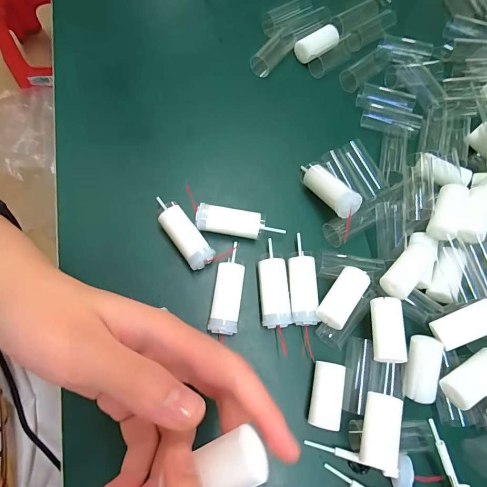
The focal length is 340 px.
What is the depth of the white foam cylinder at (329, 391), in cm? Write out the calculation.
Edge pixels: (332, 363), (323, 429)
Physical span: about 4.5 cm
Span in pixels = sqrt((332 - 323)^2 + (429 - 363)^2) = 67 px
Distance from the camera = focal length * physical span / span in pixels = 340 * 4.5 / 67 = 22.8 cm
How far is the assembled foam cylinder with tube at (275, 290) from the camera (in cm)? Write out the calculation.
Edge pixels: (271, 238), (283, 356)
Physical span: about 8.7 cm
Span in pixels = sqrt((283 - 271)^2 + (356 - 238)^2) = 119 px
Distance from the camera = focal length * physical span / span in pixels = 340 * 8.7 / 119 = 24.9 cm
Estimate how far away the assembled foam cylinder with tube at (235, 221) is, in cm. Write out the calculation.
Edge pixels: (195, 215), (286, 231)
Physical span: about 7.2 cm
Span in pixels = sqrt((286 - 195)^2 + (231 - 215)^2) = 92 px
Distance from the camera = focal length * physical span / span in pixels = 340 * 7.2 / 92 = 26.6 cm
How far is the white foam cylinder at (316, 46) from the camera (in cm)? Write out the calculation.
Edge pixels: (295, 56), (338, 31)
Physical span: about 4.8 cm
Span in pixels = sqrt((338 - 295)^2 + (56 - 31)^2) = 50 px
Distance from the camera = focal length * physical span / span in pixels = 340 * 4.8 / 50 = 32.6 cm
